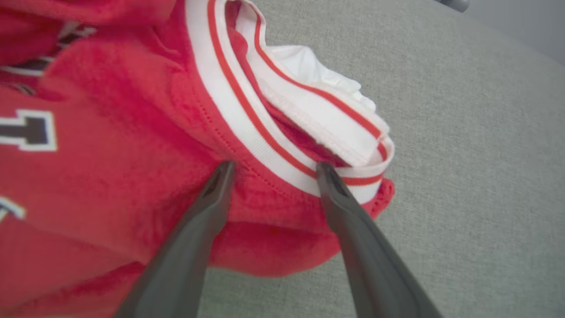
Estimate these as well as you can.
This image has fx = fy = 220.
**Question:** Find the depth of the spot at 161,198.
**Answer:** 9.4 cm

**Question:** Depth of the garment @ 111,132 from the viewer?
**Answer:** 9.2 cm

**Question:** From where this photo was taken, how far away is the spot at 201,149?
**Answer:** 10.3 cm

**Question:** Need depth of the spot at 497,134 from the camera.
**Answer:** 17.8 cm

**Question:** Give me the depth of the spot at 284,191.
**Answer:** 10.4 cm

